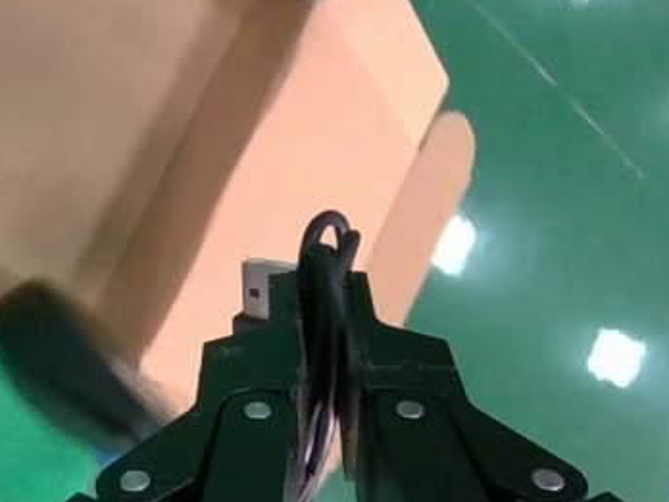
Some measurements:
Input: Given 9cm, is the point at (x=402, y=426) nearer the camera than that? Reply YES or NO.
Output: NO
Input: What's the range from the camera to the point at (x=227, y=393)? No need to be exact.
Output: 12cm
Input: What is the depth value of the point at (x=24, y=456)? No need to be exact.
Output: 40cm
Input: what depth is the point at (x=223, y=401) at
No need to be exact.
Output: 12cm
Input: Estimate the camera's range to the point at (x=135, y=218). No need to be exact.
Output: 43cm
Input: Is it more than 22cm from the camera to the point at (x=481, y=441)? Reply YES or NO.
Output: NO
